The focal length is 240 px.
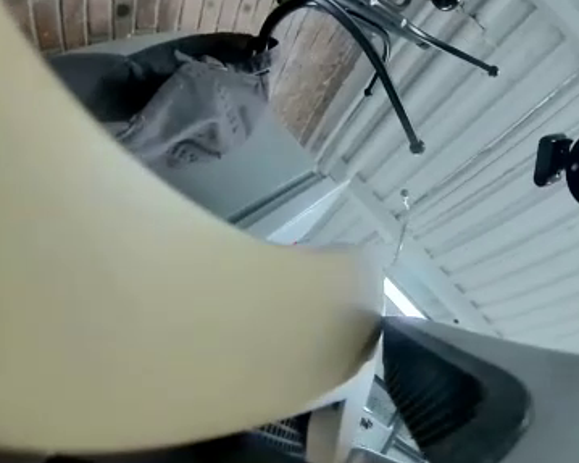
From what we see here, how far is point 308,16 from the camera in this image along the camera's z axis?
726mm

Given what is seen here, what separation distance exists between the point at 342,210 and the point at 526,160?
5.836 ft

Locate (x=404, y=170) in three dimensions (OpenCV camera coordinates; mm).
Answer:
(918, -491, 1773)

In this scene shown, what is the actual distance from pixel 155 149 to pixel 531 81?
1.766 m

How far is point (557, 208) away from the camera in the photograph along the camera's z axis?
3.345 ft

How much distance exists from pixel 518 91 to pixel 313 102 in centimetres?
129.8

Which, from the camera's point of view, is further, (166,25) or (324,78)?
(324,78)

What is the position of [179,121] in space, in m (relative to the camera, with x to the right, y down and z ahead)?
(-0.082, -0.075, 0.164)

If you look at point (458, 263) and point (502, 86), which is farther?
point (458, 263)

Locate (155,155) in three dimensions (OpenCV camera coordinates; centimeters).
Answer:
(-11.4, -5.9, 19.5)

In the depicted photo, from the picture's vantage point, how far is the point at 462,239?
5.618ft

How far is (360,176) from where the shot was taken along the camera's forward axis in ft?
6.997

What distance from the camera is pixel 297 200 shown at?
1.300 feet

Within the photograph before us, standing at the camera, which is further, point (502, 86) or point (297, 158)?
point (502, 86)

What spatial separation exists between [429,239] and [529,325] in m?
1.395

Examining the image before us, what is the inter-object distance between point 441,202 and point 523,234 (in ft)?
2.313

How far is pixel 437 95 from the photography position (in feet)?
4.129

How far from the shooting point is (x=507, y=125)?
3.374 feet

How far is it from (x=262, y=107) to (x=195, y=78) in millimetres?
89

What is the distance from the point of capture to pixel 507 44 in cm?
77.0

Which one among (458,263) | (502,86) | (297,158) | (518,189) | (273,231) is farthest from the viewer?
(458,263)

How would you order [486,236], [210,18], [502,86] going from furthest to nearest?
[486,236], [502,86], [210,18]

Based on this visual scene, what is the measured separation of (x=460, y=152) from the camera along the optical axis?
136.0cm
